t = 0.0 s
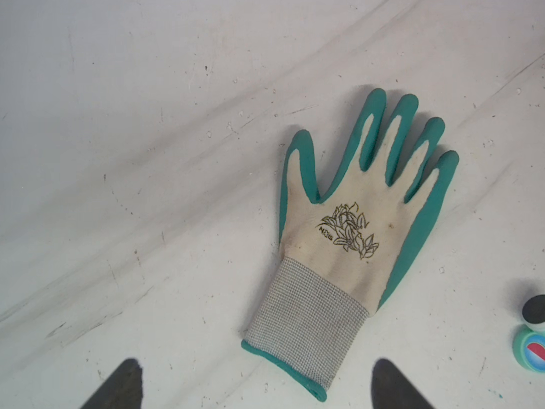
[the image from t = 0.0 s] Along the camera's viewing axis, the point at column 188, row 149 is 11.4 inches out.
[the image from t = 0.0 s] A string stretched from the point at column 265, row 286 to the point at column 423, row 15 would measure 10.8 inches.
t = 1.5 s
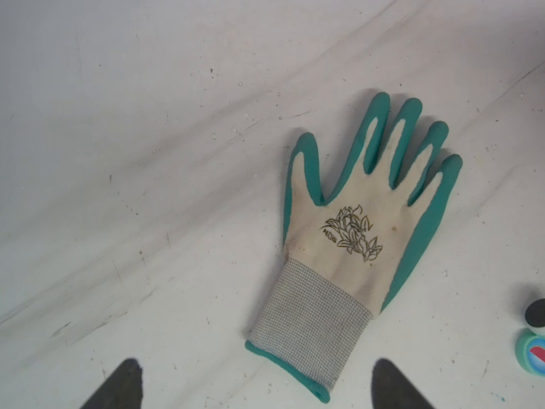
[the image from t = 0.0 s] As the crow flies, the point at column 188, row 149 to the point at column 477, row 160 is 9.6 inches.
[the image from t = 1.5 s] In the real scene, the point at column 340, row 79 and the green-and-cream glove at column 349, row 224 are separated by 5.0 inches, point to point.
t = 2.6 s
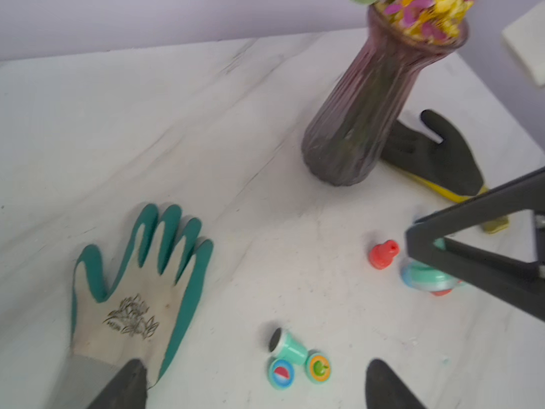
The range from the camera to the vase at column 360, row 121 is 15.0 inches.
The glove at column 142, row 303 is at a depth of 13.0 inches.
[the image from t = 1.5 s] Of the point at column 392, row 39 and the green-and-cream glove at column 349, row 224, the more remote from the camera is the point at column 392, row 39.
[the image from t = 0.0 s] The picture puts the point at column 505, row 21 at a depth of 12.2 inches.
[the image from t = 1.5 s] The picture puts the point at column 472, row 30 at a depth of 12.3 inches.
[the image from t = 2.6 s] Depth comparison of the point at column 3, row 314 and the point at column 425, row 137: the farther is the point at column 425, row 137.
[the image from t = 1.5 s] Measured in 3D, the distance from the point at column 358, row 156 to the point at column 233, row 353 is 6.7 inches.
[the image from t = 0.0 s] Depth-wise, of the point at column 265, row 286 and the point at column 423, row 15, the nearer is the point at column 265, row 286.
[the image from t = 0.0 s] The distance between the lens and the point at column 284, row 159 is 11.3 inches.
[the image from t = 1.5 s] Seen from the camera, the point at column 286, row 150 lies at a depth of 11.5 inches.
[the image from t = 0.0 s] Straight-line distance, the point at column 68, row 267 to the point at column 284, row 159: 7.7 inches.
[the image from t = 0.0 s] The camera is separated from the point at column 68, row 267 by 10.7 inches.
